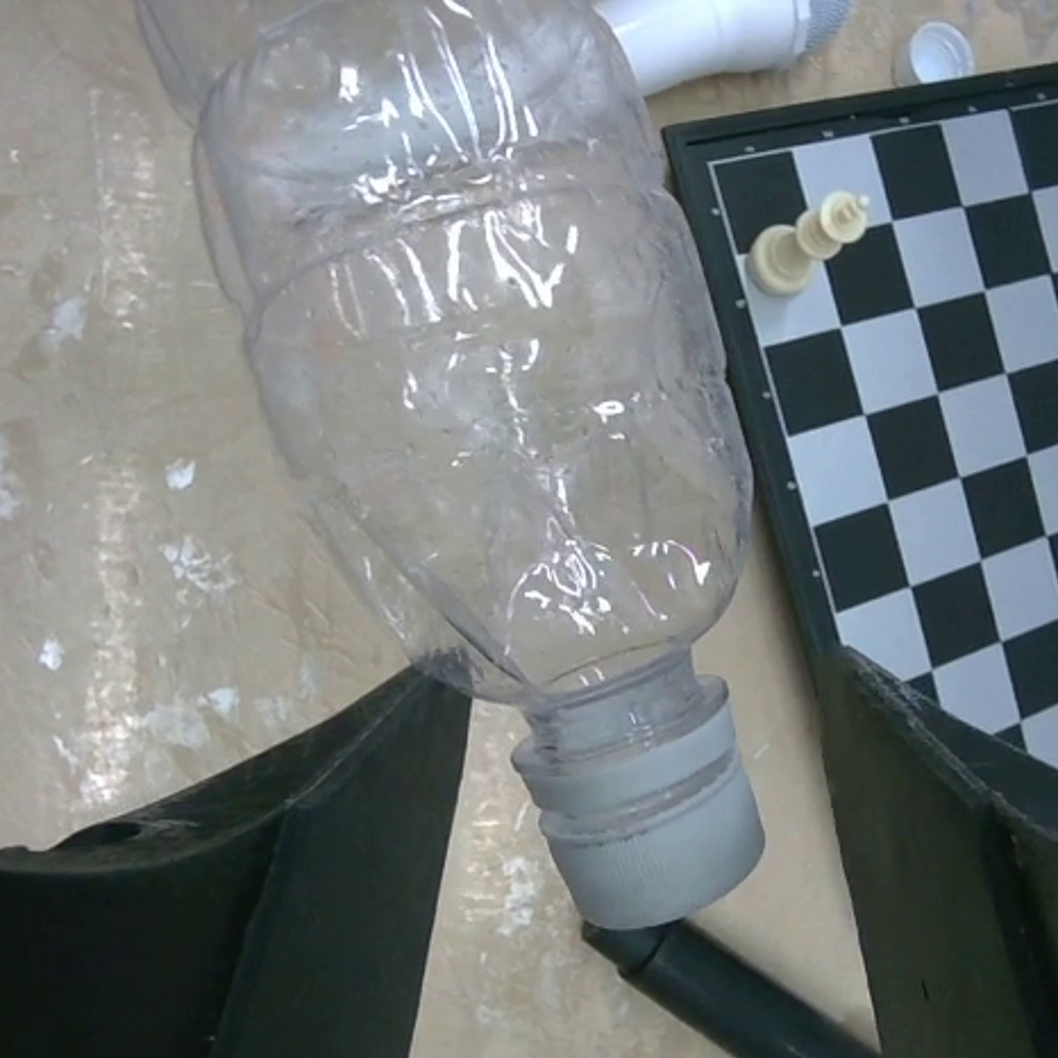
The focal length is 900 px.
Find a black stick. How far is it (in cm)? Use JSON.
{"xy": [757, 1015], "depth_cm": 32.8}
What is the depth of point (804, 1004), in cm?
34.6
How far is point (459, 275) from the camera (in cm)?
10.2
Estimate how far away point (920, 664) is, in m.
0.360
